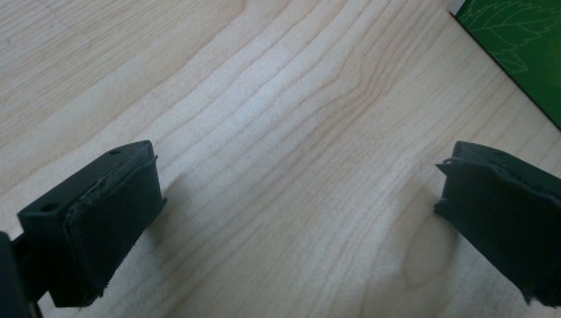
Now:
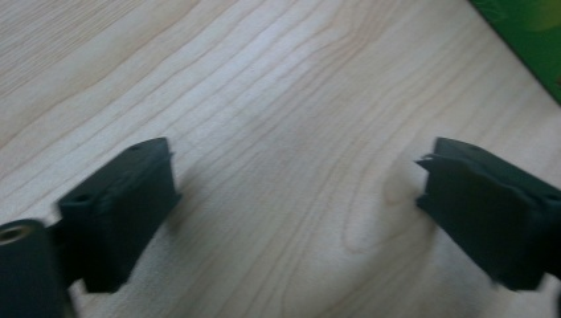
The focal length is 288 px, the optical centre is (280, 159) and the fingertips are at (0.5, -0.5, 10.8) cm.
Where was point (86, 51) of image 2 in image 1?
[74, 107]
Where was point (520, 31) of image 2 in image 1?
[543, 84]
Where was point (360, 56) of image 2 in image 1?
[371, 111]
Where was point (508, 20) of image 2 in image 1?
[529, 72]
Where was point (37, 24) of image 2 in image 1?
[24, 78]
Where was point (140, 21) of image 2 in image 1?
[134, 74]
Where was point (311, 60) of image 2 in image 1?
[318, 116]
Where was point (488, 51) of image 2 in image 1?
[510, 104]
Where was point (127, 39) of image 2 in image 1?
[119, 93]
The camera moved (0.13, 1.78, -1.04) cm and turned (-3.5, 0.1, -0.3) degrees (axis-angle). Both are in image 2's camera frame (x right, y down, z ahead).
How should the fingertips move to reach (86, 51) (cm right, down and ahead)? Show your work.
Match in image 1: (74, 107)
Lens distortion: small
With the camera's turn undone = (74, 107) rotated by (3.5, -0.1, 0.3) degrees = (71, 87)
Disparity in y = 87 − 51 = 36 px
Pixels from centre = 87 − 159 = -72 px
Depth = (focal length × move down − pixels from centre × move ahead) / disparity = (288 × 1.78 − (-72) × (-1.04)) / 36 = (512.64 − 74.88) / 36 = 437.76 / 36 = 12.2 cm
Right of the camera = (x − centre x) × depth / focal length = (86 − 280) × 12.2 / 288 = -8.2 cm
Down from the camera = (y − centre y) × depth / focal length = (51 − 159) × 12.2 / 288 = -4.6 cm
From the fingertips = (right, down, depth) − fingertips = (-8.2, -4.6, 12.2) − (0.5, -0.5, 10.8) = (-8.7, -4.1, 1.4) cm
Between the fingers? no
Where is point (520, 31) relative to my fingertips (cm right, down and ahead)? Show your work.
Match in image 1: (543, 84)
Lens distortion: small
With the camera's turn undone = (543, 84) rotated by (3.5, -0.1, 0.3) degrees = (547, 66)
Disparity in y = 66 − 31 = 35 px
Pixels from centre = 66 − 159 = -93 px
Depth = (focal length × move down − pixels from centre × move ahead) / disparity = (288 × 1.78 − (-93) × (-1.04)) / 35 = (512.64 − 96.72) / 35 = 415.92 / 35 = 11.9 cm
Right of the camera = (x − centre x) × depth / focal length = (520 − 280) × 11.9 / 288 = 9.9 cm
Down from the camera = (y − centre y) × depth / focal length = (31 − 159) × 11.9 / 288 = -5.3 cm
From the fingertips = (right, down, depth) − fingertips = (9.9, -5.3, 11.9) − (0.5, -0.5, 10.8) = (9.4, -4.8, 1.1) cm
Between the fingers? no
